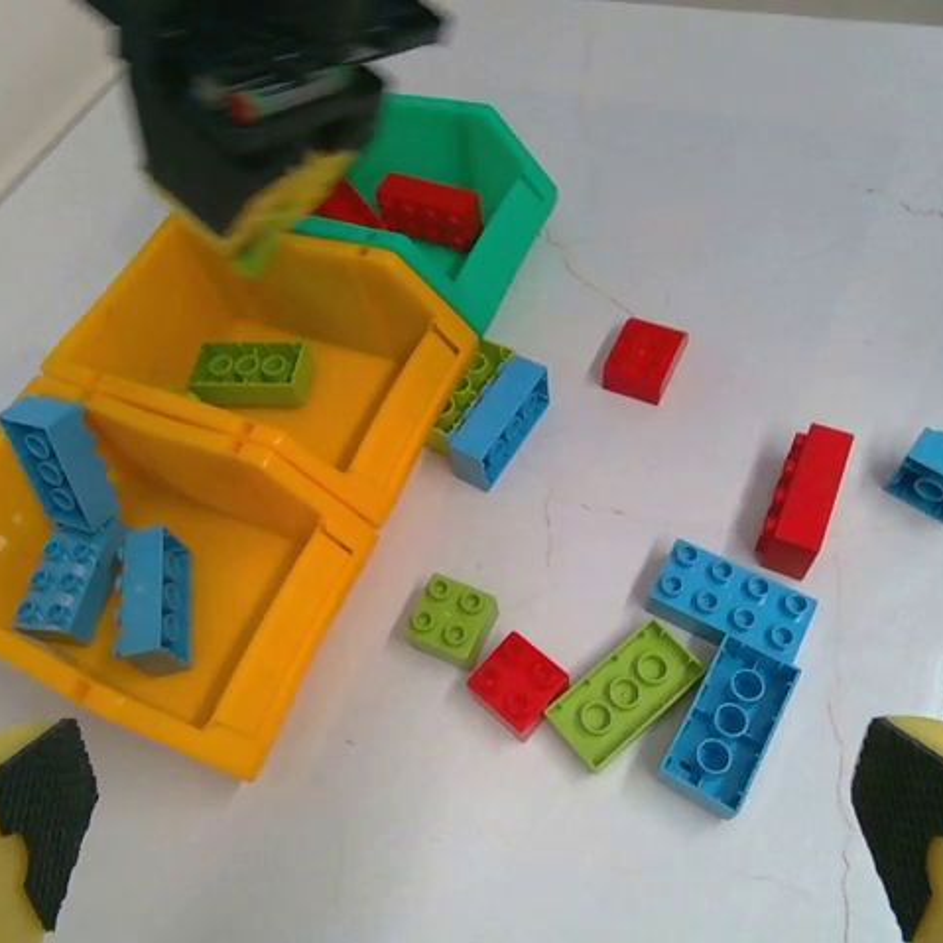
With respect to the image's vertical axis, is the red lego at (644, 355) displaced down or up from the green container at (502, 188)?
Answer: down
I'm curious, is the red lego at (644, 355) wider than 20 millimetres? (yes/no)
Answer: yes
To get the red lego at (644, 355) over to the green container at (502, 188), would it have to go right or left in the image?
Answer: left
